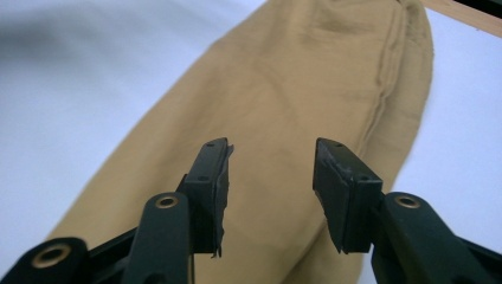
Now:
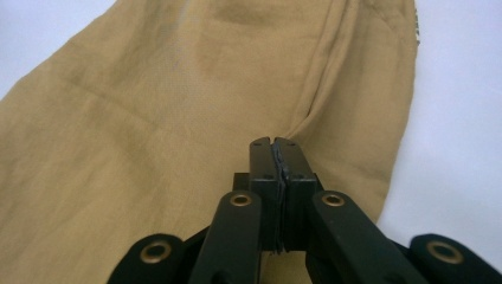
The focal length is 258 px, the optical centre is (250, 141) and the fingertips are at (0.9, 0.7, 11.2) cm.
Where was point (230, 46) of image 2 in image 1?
[326, 43]
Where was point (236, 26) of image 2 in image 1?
[331, 33]
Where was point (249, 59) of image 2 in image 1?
[339, 50]
